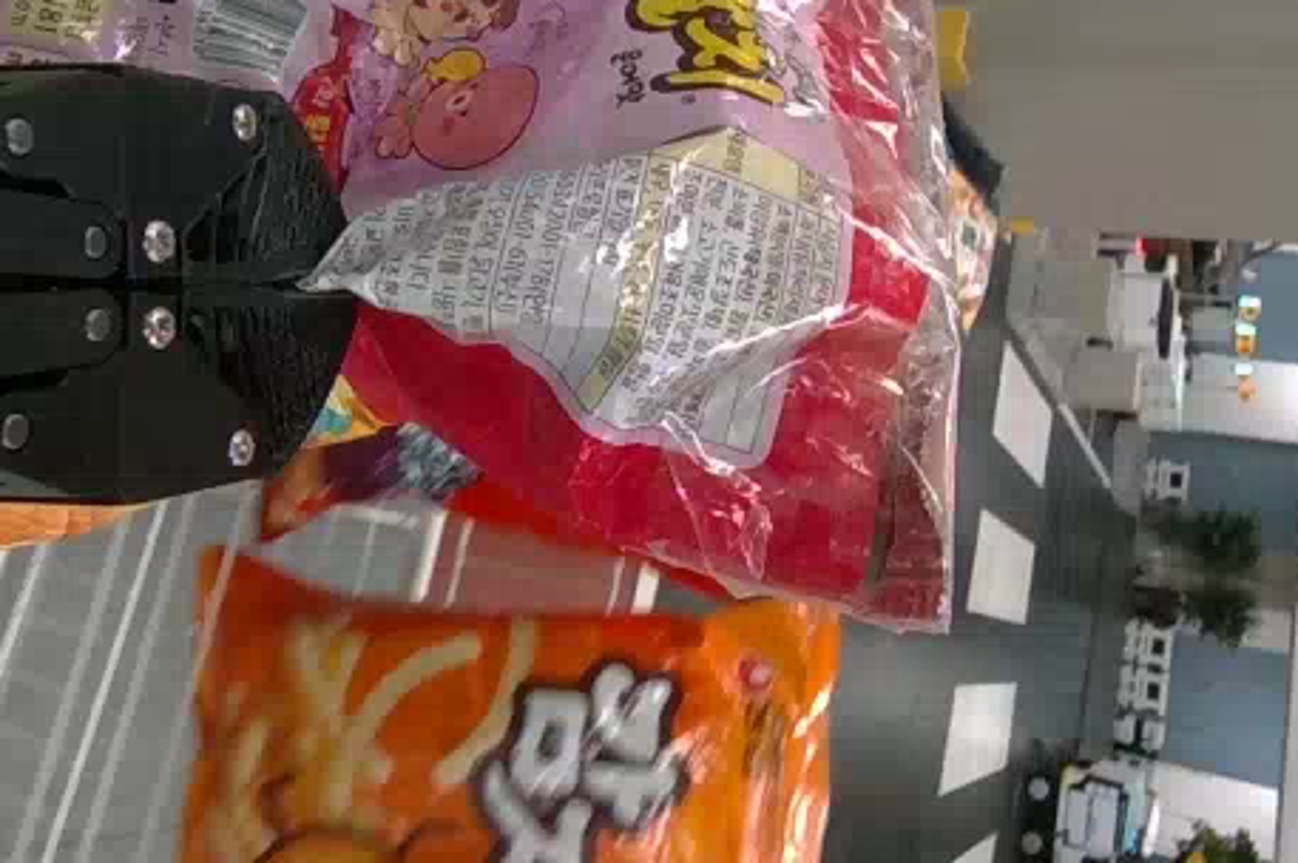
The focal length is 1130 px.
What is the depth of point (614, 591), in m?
0.40
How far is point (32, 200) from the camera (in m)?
0.11
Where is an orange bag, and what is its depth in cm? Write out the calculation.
Pixel: (427, 787)
Edge pixels: (199, 757), (824, 814)
Apparent size = √((824 − 199)² + (814 − 757)²) = 628 px
Actual size ≈ 21.1 cm
Depth = focal length × actual size / apparent size = 1130 × 21.1 / 628 = 38.0 cm
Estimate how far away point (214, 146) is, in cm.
13.7
